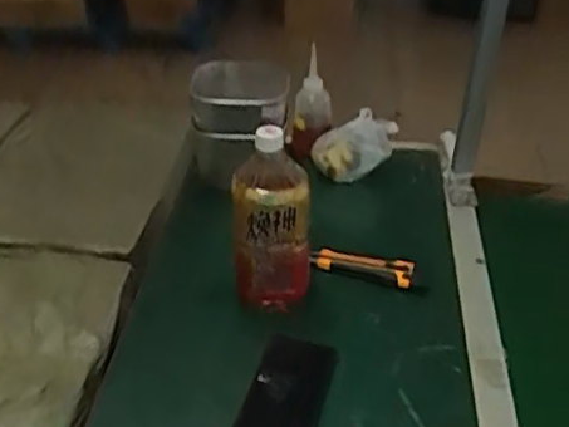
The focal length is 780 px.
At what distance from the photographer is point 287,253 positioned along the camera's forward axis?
90.1 cm

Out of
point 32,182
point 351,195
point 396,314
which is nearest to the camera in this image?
point 396,314

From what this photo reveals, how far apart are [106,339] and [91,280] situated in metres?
0.129

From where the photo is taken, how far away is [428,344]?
3.022 feet

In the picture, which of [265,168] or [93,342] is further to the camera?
[93,342]

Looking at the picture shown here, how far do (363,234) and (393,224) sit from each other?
7.5 centimetres

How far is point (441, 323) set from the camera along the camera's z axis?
935mm

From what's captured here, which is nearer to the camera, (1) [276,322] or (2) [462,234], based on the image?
(1) [276,322]

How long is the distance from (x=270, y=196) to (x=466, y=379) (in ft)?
1.004

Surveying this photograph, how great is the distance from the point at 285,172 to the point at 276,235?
7.3cm

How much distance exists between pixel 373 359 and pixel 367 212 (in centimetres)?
32.7

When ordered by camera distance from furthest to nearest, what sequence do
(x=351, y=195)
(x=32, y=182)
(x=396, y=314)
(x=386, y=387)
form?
(x=32, y=182) → (x=351, y=195) → (x=396, y=314) → (x=386, y=387)

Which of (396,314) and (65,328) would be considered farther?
(65,328)

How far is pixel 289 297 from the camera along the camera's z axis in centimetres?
92.3

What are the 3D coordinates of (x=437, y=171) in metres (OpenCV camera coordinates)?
(0.243, -0.067, 1.246)

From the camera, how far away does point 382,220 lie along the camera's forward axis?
120.1cm

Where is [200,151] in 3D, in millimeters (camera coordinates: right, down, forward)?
(-125, -92, 1161)

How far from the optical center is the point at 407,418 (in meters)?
0.827

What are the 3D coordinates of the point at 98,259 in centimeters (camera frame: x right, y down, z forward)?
(-28.6, 7.1, 119.9)

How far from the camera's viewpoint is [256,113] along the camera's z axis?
106.9 centimetres

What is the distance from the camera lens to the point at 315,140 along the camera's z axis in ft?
3.899

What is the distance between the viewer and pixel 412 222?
1158 mm

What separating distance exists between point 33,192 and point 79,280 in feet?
0.938
